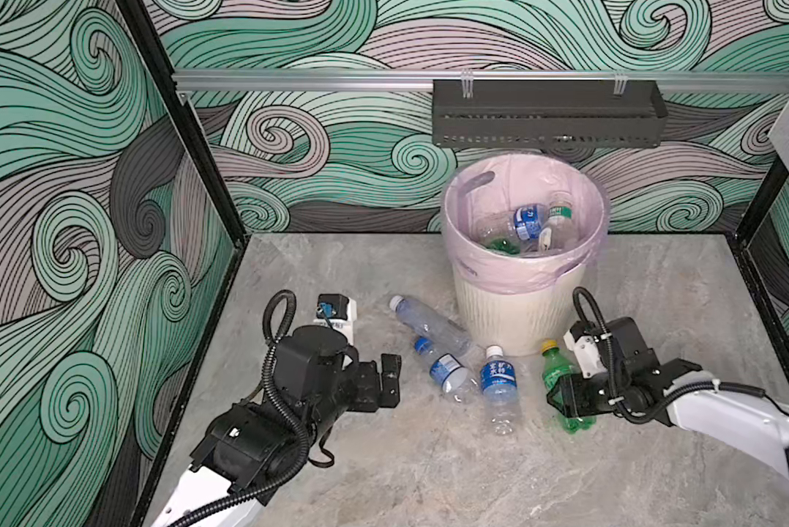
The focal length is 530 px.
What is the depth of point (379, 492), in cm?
86.5
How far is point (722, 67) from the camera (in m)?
0.96
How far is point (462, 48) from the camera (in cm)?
93.0
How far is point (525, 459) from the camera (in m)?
0.90
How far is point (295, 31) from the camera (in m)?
0.93
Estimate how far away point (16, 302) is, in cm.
66.5
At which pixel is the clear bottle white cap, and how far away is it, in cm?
(426, 322), 102.5 cm
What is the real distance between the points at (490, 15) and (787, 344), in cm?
88.2
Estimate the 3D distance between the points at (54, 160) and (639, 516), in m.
1.00
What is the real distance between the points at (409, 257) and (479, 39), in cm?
48.8
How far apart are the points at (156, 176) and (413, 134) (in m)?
0.48
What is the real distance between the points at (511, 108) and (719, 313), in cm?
59.6
